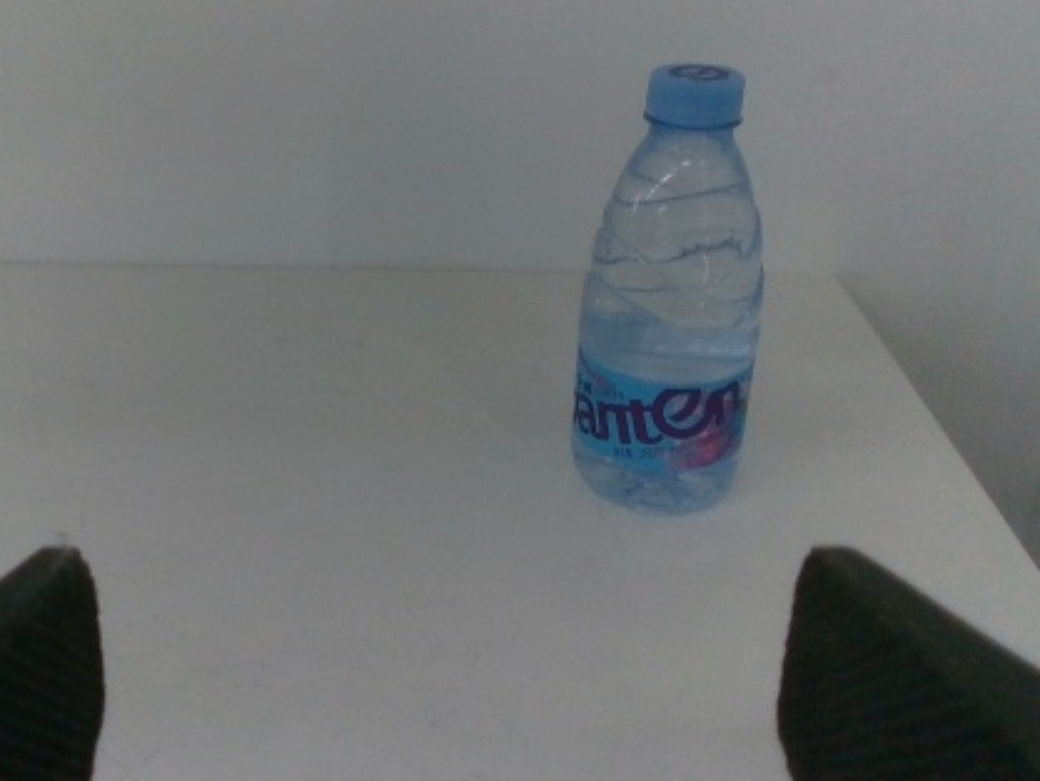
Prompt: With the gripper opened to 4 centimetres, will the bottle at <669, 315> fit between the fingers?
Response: No.

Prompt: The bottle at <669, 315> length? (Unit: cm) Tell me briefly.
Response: The length of the bottle at <669, 315> is about 16.8 centimetres.

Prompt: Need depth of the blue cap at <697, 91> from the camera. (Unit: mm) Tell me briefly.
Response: The camera sees the blue cap at <697, 91> at a depth of 378 millimetres.

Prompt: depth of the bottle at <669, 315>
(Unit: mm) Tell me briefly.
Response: In this image, the depth of the bottle at <669, 315> is roughly 406 millimetres.

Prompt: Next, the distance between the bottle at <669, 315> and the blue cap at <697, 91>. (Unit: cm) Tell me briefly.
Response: The Euclidean distance from the bottle at <669, 315> to the blue cap at <697, 91> measures 8.0 centimetres.

